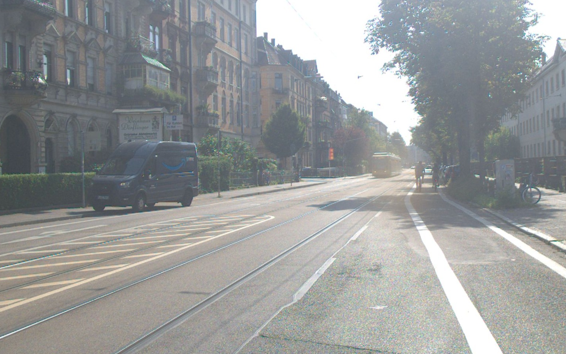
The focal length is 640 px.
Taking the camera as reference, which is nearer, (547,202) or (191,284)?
(191,284)

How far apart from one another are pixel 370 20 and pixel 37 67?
725 inches

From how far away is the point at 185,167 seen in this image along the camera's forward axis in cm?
2791

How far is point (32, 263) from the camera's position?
1105 cm

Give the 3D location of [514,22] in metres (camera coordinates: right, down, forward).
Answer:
(10.05, -6.40, 27.06)

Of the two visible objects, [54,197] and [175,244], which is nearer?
[175,244]

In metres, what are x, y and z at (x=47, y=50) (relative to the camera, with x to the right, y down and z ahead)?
(-12.56, -6.48, 34.93)

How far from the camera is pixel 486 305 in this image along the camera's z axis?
6769mm

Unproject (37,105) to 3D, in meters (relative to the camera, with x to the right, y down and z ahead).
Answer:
(-12.50, -3.50, 33.43)

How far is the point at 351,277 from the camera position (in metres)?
8.60

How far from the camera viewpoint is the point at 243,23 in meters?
69.2

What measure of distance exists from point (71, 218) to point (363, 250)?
14.0 m

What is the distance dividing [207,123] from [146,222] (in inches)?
1491

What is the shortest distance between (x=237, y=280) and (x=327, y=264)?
1615 mm

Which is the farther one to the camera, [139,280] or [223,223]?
[223,223]

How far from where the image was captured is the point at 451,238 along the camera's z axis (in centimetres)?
1259

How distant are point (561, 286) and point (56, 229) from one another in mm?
13487

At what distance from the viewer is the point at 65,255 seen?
12170 millimetres

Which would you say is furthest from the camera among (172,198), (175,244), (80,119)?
(80,119)

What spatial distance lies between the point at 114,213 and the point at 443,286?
18599 mm

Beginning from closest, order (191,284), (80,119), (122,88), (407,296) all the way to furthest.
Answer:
(407,296), (191,284), (80,119), (122,88)

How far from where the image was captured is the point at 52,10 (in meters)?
34.9

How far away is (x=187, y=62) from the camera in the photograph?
177 ft
